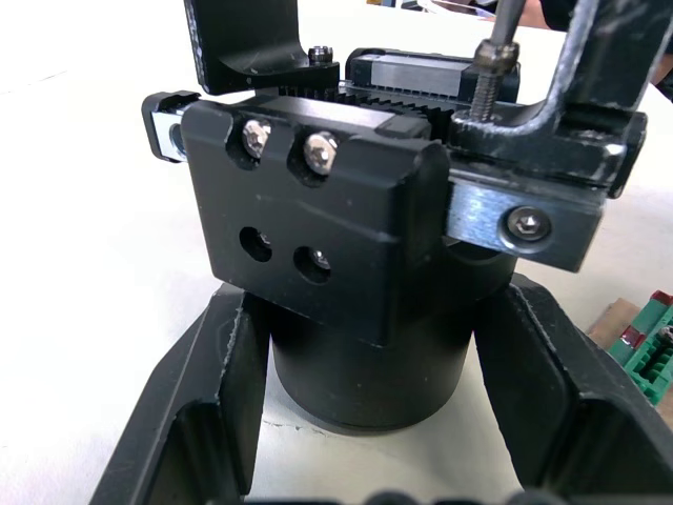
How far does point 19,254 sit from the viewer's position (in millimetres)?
126

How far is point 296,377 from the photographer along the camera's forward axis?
0.08 m

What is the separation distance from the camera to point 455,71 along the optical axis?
0.07 metres

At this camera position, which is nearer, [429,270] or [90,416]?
[429,270]

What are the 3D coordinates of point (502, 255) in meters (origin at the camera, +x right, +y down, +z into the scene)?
(0.026, 0.001, 0.065)

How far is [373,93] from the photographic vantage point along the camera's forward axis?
0.08 m

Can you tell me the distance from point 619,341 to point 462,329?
5.8cm

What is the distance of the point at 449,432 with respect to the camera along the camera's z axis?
94 mm

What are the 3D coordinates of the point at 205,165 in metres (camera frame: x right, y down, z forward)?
(-0.019, -0.012, 0.061)

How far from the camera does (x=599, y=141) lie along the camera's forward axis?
0.171ft

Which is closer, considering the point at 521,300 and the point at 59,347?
the point at 521,300

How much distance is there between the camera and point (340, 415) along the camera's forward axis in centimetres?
8.3

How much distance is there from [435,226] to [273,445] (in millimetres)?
63

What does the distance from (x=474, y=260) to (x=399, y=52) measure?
4.1 cm

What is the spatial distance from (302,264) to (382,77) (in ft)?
0.13

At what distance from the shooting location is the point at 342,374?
7.7 centimetres

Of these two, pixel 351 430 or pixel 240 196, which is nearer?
pixel 240 196

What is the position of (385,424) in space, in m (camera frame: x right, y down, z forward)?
(0.010, 0.036, 0.085)

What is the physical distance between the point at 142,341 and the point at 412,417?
6.9 cm

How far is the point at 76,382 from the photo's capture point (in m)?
0.10

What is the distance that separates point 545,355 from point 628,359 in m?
0.06
